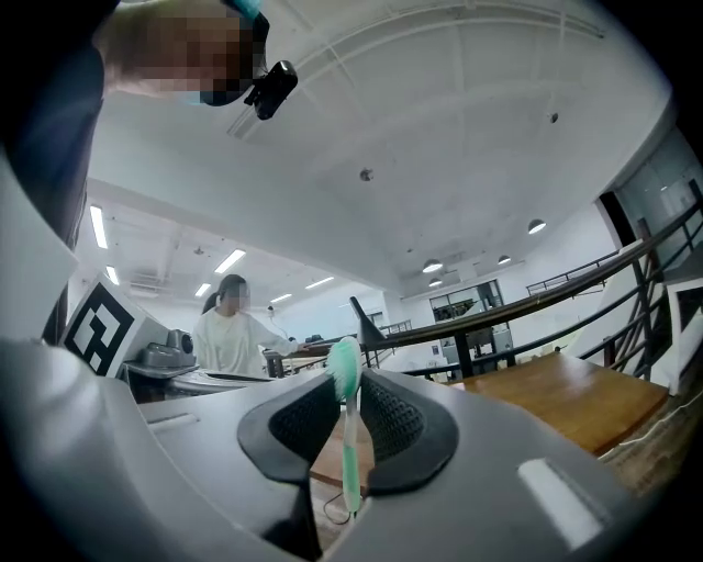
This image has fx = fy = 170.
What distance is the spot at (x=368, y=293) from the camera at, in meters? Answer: The camera is 5.778m from the spot at (x=368, y=293).
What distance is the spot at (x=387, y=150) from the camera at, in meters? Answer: The camera is 2.153m from the spot at (x=387, y=150).
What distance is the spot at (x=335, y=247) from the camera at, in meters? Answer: The camera is 2.931m from the spot at (x=335, y=247).
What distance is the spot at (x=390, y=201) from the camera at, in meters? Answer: The camera is 3.227m from the spot at (x=390, y=201).
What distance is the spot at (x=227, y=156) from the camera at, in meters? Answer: The camera is 1.307m from the spot at (x=227, y=156).
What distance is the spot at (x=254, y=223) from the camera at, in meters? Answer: The camera is 1.636m from the spot at (x=254, y=223).
